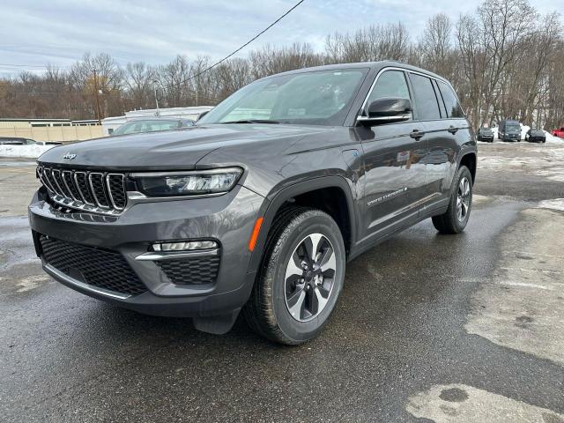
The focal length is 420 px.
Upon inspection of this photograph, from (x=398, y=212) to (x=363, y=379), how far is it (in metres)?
1.65

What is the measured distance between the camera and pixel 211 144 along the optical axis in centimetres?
221

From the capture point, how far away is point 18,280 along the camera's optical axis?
3848mm

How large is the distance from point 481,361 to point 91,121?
276 ft

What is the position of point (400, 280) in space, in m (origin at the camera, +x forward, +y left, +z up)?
(3.78, -1.07, -0.63)

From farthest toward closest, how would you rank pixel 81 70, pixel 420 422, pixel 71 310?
pixel 81 70
pixel 71 310
pixel 420 422

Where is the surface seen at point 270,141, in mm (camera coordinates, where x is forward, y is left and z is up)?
(2355, 67, 395)

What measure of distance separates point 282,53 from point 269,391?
61.0 meters

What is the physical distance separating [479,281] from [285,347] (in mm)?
2089

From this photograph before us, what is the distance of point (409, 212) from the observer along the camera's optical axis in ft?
12.3

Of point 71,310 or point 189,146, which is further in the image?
point 71,310

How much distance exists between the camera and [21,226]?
235 inches

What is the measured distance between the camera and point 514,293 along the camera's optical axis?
11.3 feet

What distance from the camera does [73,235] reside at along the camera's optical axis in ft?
7.28

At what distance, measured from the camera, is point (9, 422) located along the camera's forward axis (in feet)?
6.49

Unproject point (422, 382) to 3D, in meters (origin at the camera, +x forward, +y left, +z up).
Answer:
(2.27, -0.76, -0.93)

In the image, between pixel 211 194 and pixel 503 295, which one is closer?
pixel 211 194

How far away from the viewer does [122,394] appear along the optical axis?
2186 millimetres

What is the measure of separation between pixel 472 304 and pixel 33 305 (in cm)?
345

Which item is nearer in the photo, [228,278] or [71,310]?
[228,278]

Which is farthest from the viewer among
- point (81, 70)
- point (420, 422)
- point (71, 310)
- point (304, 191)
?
point (81, 70)

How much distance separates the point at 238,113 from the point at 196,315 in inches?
80.7

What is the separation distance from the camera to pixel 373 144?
307 cm
